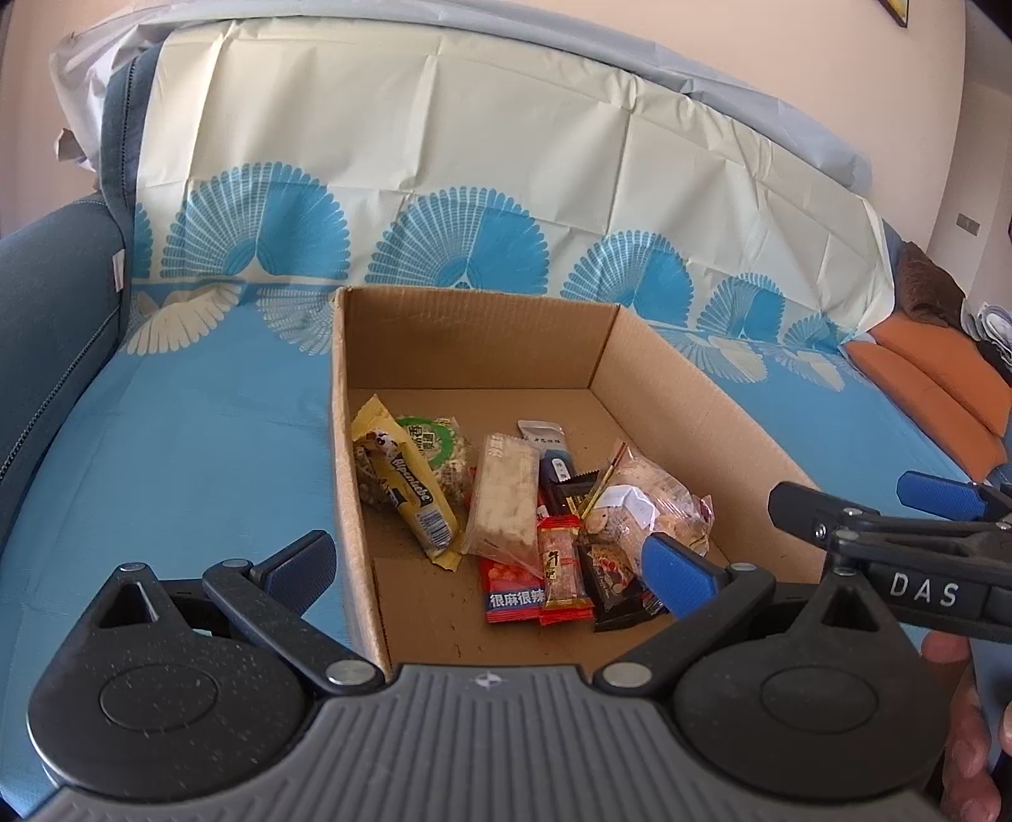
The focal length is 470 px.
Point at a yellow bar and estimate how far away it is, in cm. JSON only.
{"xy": [408, 487], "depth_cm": 29.0}
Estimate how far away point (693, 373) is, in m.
0.372
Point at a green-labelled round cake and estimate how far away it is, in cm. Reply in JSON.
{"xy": [443, 453], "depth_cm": 34.0}
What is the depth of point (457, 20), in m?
0.492
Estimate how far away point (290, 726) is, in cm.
4.8
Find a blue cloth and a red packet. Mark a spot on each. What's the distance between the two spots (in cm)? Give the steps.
Blue cloth: at (190, 443), depth ≈ 35.8 cm
Red packet: at (513, 592), depth ≈ 27.2 cm
Offset in the image plane ≈ 29.4 cm
Depth offset = 35.8 - 27.2 = 8.6 cm
Distance = √(offset in the image plane² + depth offset²) = √(29.4² + 8.6²) = 30.6 cm
